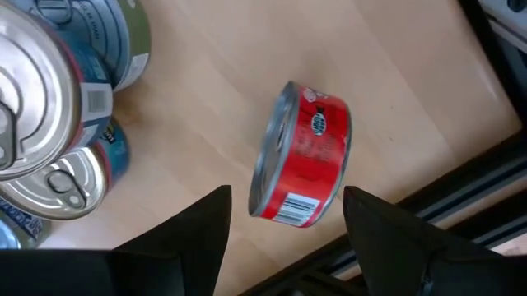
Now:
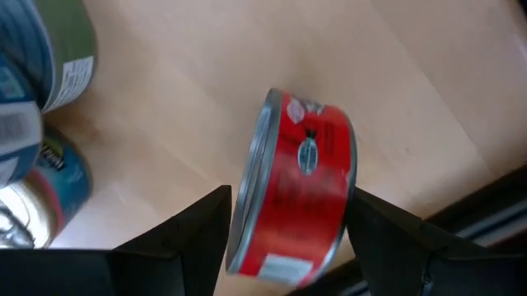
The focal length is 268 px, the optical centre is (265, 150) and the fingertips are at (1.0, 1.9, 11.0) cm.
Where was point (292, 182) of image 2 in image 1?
[308, 140]
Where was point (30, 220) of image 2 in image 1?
[89, 180]
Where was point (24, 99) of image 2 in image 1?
[105, 81]
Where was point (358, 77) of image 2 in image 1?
[354, 77]
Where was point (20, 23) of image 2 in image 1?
[107, 26]
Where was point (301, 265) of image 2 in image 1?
[312, 201]
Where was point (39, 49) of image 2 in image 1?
[117, 45]
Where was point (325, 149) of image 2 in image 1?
[330, 120]
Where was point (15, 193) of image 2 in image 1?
[85, 156]
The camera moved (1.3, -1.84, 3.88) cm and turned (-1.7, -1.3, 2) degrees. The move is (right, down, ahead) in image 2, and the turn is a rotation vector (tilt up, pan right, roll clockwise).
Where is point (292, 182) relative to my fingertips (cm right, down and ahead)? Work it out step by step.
In image 1: (308, 140)
Lens distortion: small
Corrected for the turn = (308, 140) rotated by (1.7, 1.3, -2) degrees = (314, 130)
Parallax in y = 130 − 182 = -52 px
Pixels from centre = 130 − 150 = -20 px
Depth = (focal length × move down − pixels from centre × move ahead) ÷ parallax = (268 × (-1.84) − (-20) × 3.88) ÷ (-52) = (-493.12 − (-77.6)) ÷ (-52) = -415.52 ÷ (-52) = 8.0 cm
Right of the camera = (x − centre x) × depth ÷ focal length = (292 − 265) × 8.0 ÷ 268 = 0.8 cm
Down from the camera = (y − centre y) × depth ÷ focal length = (182 − 150) × 8.0 ÷ 268 = 1.0 cm
From the fingertips = (right, down, depth) − fingertips = (0.8, 1.0, 8.0) − (1.0, 1.9, 11.0) = (-0.2, -0.9, -3.0) cm
Between the fingers? no
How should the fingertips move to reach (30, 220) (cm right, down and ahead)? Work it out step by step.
In image 1: (89, 180)
Lens distortion: small
Corrected for the turn = (89, 180) rotated by (1.7, 1.3, -2) degrees = (99, 178)
Parallax in x = 99 − 30 = 69 px
Pixels from centre = 99 − 265 = -166 px
Depth = (focal length × move right − pixels from centre × move ahead) ÷ parallax = (268 × 1.3 − (-166) × 3.88) ÷ 69 = (348.4 − (-644.08)) ÷ 69 = 992.48 ÷ 69 = 14.4 cm
Right of the camera ≈ -12.8 cm
Down from the camera ≈ 3.8 cm
From the fingertips = (right, down, depth) − fingertips = (-12.8, 3.8, 14.4) − (1.0, 1.9, 11.0) = (-13.8, 1.9, 3.4) cm
Between the fingers? no
